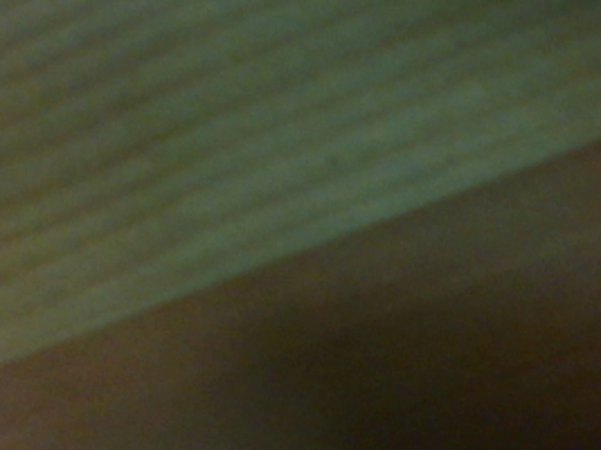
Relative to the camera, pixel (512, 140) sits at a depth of 6 in.
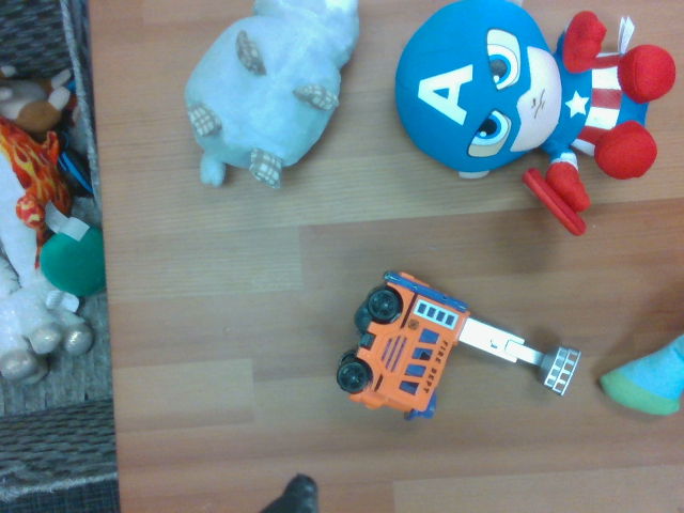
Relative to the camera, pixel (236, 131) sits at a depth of 16 in.
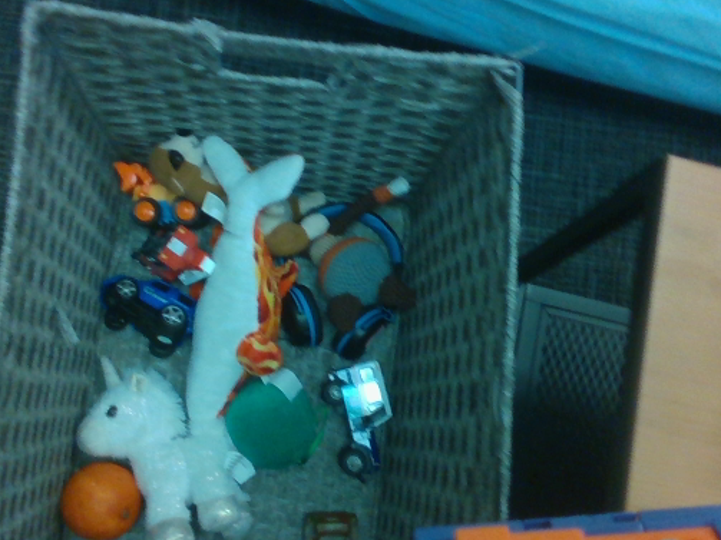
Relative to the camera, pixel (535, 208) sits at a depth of 40 in.
